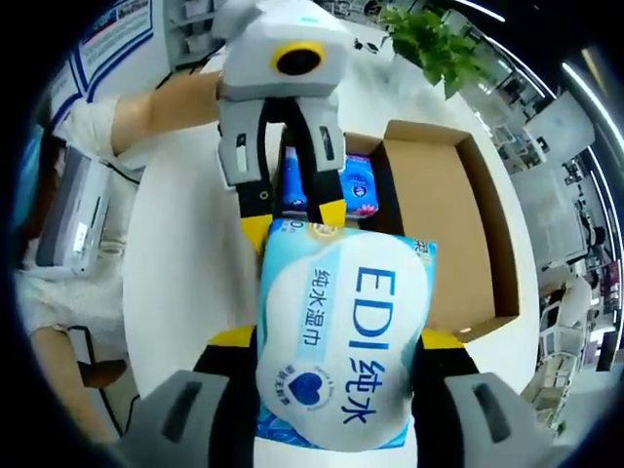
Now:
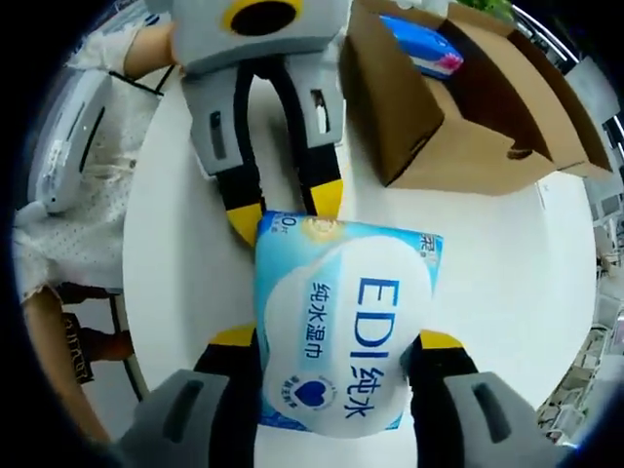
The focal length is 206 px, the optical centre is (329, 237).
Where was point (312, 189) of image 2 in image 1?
moved
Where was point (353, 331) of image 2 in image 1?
moved
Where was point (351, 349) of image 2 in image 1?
moved
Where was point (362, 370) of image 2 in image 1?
moved
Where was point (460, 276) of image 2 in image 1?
hidden
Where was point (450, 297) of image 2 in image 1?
hidden
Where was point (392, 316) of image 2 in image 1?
moved
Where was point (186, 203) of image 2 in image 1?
[167, 333]
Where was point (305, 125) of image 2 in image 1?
moved
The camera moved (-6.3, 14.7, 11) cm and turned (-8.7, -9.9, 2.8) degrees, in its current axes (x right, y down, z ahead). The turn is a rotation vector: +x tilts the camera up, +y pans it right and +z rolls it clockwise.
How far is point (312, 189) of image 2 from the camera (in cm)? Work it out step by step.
In image 1: it moved, so can't triangulate
Depth ~ 11.9 cm
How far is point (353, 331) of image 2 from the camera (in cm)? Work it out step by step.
In image 1: it moved, so can't triangulate
Depth ~ 8.1 cm
